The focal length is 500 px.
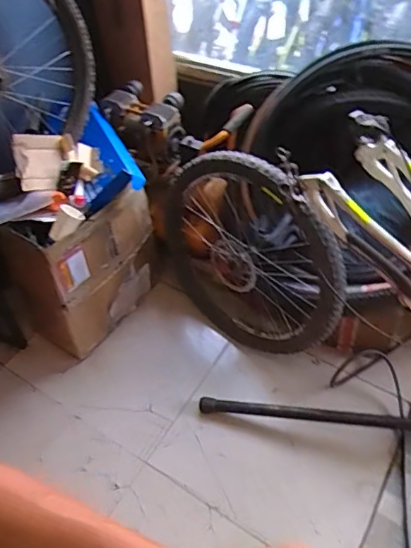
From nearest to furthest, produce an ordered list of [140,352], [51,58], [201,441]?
[51,58], [201,441], [140,352]

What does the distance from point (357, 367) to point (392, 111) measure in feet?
2.54

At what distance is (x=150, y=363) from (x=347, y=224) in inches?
35.23

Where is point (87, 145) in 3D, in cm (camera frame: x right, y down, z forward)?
(-35.0, -38.1, 146.6)

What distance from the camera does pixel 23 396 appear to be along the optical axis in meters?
1.53

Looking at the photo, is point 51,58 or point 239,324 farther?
point 239,324

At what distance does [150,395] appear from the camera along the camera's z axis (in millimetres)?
1549

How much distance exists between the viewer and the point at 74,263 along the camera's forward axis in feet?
4.52

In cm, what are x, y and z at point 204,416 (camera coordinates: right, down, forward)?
(-0.7, 42.3, 150.7)

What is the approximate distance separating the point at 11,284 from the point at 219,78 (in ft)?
3.30

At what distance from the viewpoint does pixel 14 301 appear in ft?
5.56

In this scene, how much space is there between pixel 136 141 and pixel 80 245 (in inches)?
17.78

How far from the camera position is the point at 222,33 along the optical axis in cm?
234.8

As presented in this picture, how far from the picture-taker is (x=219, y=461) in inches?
56.84

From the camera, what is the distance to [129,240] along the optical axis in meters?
1.55

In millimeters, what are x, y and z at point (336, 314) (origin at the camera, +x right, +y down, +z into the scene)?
(344, 108, 1373)

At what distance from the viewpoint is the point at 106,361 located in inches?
63.81

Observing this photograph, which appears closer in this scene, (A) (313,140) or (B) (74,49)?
(B) (74,49)

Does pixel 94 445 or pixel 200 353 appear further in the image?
pixel 200 353

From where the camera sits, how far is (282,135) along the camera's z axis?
4.986 ft

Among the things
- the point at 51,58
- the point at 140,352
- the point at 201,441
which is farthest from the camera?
the point at 140,352

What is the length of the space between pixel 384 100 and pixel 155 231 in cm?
79.0

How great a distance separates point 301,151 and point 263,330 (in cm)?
57.9
